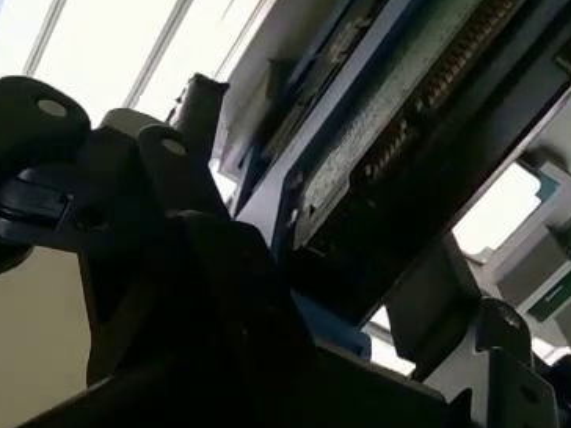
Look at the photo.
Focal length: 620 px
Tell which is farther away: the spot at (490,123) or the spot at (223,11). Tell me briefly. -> The spot at (223,11) is the farther one.
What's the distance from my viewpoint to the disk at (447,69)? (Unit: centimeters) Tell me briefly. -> Approximately 8.7 cm.
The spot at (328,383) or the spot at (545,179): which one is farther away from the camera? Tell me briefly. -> That's the spot at (545,179).
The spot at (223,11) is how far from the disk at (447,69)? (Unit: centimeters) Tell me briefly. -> Straight line: 16.0 cm.
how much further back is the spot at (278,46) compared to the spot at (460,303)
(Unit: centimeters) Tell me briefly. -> Something like 10.2 cm.
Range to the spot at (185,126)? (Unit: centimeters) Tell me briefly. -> 12.5 cm.
